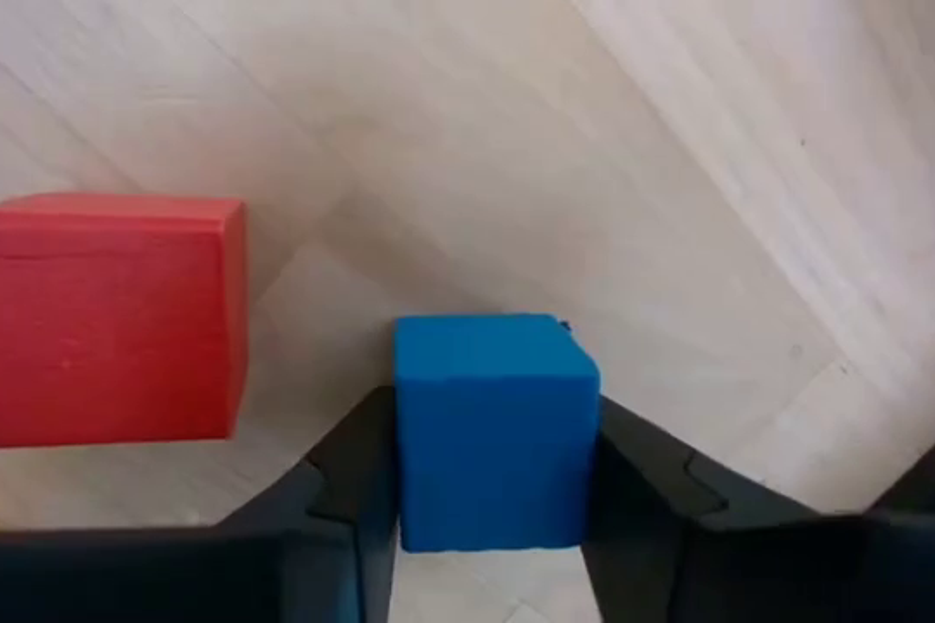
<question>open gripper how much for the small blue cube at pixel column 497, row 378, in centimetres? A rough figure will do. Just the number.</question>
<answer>3</answer>
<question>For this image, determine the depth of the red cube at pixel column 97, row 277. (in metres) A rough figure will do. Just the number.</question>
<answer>0.07</answer>
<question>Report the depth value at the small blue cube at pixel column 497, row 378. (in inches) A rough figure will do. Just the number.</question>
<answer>3</answer>
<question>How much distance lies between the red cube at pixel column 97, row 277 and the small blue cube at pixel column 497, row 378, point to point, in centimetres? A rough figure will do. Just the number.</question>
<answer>5</answer>
